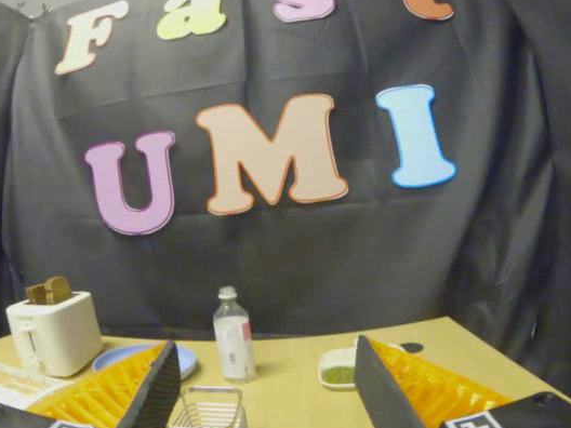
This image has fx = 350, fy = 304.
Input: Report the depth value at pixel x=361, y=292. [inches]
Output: 34.6 inches
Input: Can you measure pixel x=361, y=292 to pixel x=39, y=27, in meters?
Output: 1.582 meters
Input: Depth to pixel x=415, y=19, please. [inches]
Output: 34.6 inches
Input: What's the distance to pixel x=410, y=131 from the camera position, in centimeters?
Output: 87.4 centimeters
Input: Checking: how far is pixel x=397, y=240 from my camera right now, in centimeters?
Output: 86.8 centimeters
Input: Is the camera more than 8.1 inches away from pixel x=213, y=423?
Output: Yes
